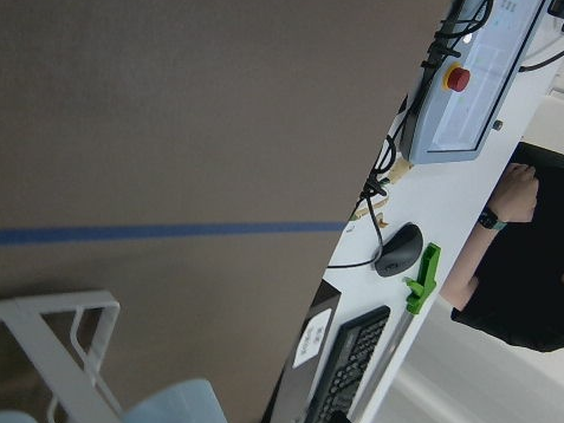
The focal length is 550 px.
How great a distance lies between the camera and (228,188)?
1.295 ft

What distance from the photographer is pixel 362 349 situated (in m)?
1.003

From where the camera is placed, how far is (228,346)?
1.647 feet

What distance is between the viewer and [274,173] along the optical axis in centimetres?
42.3

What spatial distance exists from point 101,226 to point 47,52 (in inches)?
4.42

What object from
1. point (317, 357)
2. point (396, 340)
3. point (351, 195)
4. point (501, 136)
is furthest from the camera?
point (396, 340)

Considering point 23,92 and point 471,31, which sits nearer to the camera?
point 23,92

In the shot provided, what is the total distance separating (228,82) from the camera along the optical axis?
0.344 m

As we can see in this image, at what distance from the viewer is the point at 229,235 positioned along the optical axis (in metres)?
0.422

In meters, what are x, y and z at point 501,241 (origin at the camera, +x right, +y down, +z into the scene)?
(0.536, 0.074, 1.354)

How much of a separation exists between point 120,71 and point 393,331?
96.1 cm

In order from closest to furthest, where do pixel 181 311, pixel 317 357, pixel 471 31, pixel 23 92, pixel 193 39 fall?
pixel 23 92
pixel 193 39
pixel 181 311
pixel 471 31
pixel 317 357

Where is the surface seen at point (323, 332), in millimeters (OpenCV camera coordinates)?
(54, 160, 724)

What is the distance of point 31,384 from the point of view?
348mm

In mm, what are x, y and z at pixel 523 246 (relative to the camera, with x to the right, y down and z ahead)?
(578, 84, 1334)

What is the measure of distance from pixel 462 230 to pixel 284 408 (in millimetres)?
571

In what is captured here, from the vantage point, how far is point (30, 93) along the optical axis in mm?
258

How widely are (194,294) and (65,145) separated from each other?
0.180 metres

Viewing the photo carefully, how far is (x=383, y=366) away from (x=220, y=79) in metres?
0.986

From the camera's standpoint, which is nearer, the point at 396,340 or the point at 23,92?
the point at 23,92

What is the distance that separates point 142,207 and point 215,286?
0.122m

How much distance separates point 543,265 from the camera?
4.308 ft

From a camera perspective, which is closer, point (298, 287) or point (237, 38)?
point (237, 38)
